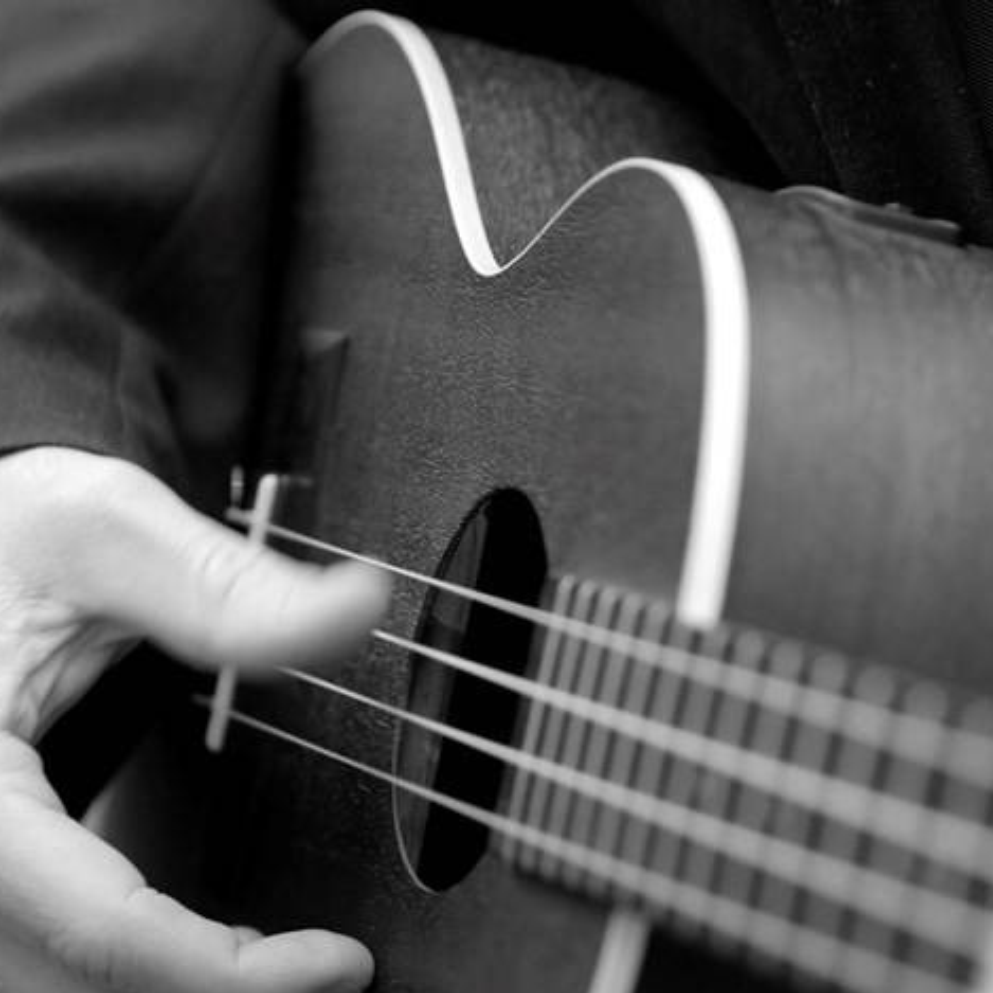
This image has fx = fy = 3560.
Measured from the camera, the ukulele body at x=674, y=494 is 53 centimeters away.
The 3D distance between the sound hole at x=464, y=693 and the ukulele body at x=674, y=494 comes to 8 centimeters.
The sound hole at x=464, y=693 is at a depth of 60 centimeters.
